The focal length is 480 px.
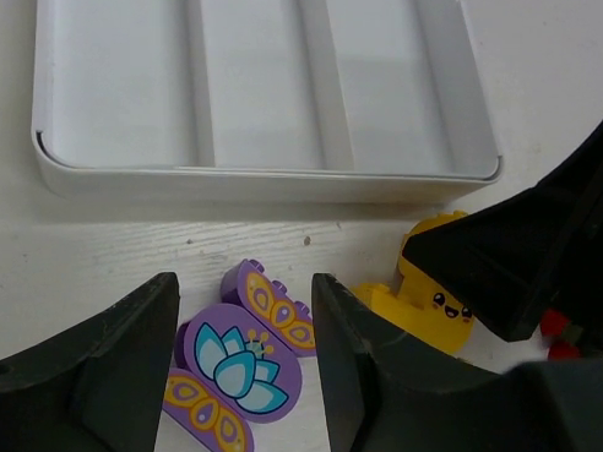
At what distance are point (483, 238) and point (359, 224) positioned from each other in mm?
89

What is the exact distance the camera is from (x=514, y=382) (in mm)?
40

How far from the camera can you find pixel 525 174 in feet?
1.239

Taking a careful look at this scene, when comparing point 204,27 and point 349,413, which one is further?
point 204,27

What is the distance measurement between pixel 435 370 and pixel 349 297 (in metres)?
0.048

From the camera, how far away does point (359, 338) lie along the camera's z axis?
0.093m

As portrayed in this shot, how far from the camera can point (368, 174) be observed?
264 millimetres

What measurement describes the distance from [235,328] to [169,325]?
9.0cm

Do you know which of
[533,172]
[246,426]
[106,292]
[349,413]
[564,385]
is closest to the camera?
[564,385]

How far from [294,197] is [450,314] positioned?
10.7 centimetres

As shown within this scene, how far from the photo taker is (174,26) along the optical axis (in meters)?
0.286

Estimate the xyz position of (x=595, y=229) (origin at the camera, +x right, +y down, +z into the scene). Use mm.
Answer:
(110, 1, 186)

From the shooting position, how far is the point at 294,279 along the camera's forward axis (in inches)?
10.90

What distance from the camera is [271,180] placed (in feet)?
0.805

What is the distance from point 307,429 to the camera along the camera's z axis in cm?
25.6

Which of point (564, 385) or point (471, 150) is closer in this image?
point (564, 385)

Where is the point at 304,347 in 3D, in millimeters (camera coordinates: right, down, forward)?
(1, 59, 235)

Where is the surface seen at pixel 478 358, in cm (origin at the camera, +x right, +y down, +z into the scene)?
(11.3, 8.4, 31.2)

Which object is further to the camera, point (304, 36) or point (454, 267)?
point (304, 36)

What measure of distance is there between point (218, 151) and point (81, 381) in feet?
0.703

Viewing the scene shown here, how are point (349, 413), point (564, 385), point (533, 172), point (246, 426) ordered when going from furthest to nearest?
point (533, 172) > point (246, 426) > point (349, 413) > point (564, 385)

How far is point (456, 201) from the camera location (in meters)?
0.341

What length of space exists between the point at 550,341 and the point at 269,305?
219mm
